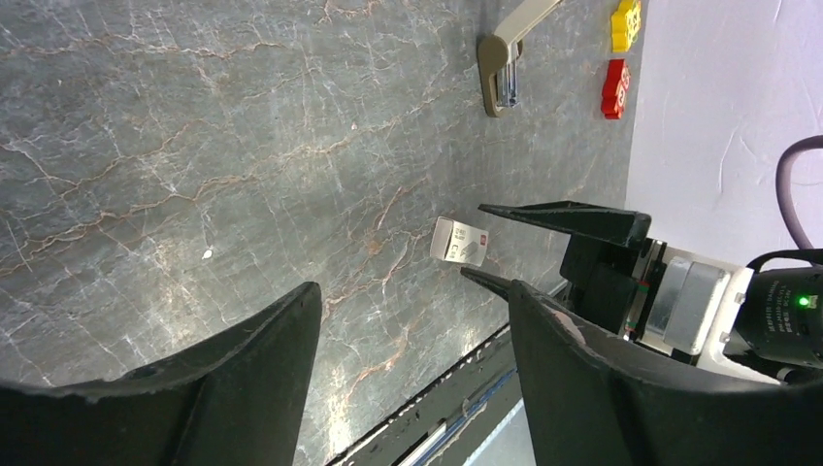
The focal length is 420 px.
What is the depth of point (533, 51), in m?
0.390
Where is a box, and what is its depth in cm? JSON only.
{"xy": [461, 240], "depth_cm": 31.6}
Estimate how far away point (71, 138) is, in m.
0.145
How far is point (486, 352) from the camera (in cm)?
42.1
